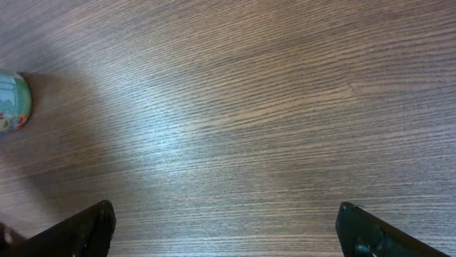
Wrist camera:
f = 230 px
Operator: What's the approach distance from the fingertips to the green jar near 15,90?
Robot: 15.3 centimetres.
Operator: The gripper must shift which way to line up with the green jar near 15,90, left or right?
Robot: Left.
